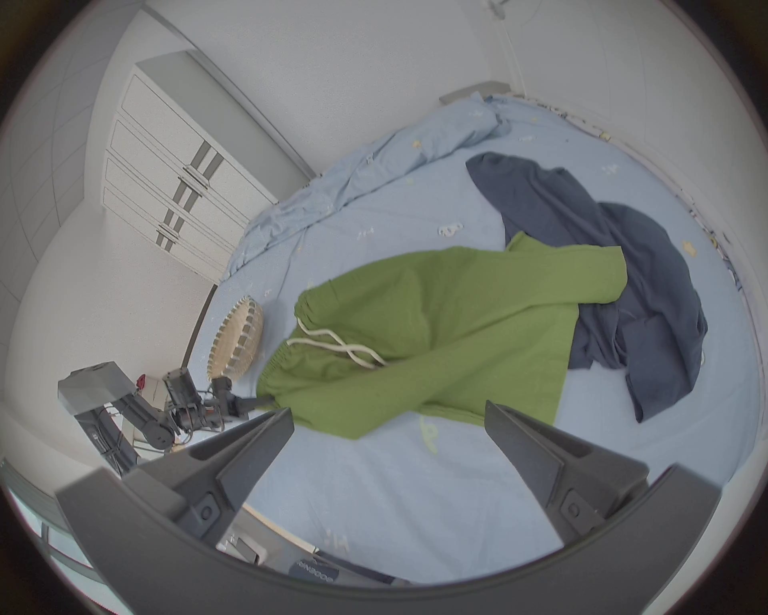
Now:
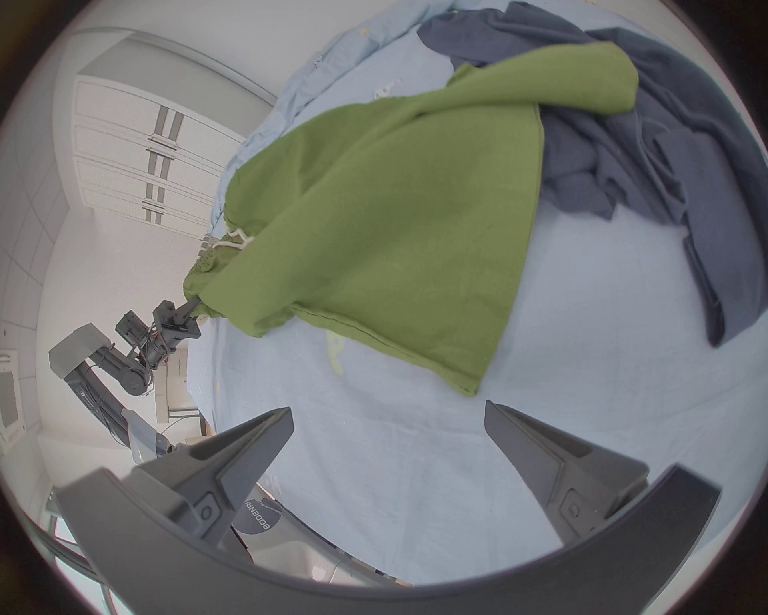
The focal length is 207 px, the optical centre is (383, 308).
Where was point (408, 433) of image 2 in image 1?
[487, 482]
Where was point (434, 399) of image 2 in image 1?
[502, 461]
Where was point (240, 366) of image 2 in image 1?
[295, 438]
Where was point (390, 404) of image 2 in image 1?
[475, 468]
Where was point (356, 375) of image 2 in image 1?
[449, 452]
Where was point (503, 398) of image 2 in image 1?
hidden
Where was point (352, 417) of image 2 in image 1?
[444, 480]
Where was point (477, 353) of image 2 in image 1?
hidden
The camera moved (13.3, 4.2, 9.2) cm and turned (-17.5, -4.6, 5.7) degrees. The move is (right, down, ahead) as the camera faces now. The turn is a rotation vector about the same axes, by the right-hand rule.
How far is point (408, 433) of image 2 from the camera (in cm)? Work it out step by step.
Match in image 1: (487, 482)
Lens distortion: too large to triangulate
Depth ≈ 12.3 cm
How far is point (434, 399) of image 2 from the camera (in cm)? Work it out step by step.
Match in image 1: (502, 461)
Lens distortion: too large to triangulate
Depth ≈ 11.8 cm
